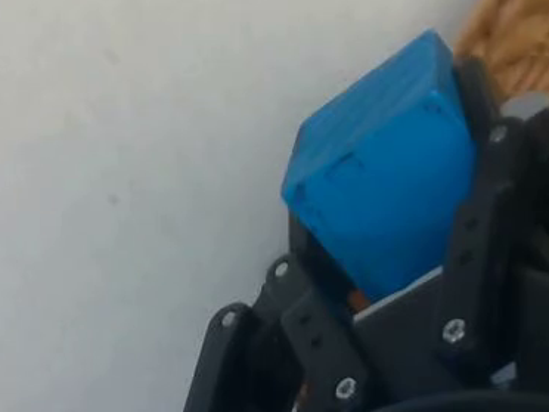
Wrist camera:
Relative to the camera, is the point at 15,361 farther off than the point at 403,22? Answer yes or no. -> Yes
What depth does the camera see the point at 49,148 at? Answer in centimeters. No need to be exact. -> Approximately 43 centimetres
Could you estimate how far the point at 146,74 is from the camera? Answer in centimeters. No need to be exact. -> Approximately 41 centimetres
Could you tell me how far apart the point at 34,96 and the point at 59,270 really are? Answer in centimeters. No need to be exact. -> Approximately 9 centimetres
Find the distance between the point at 95,67 and the point at 49,148. Answer in centimeters. No need to be exact. -> Approximately 5 centimetres
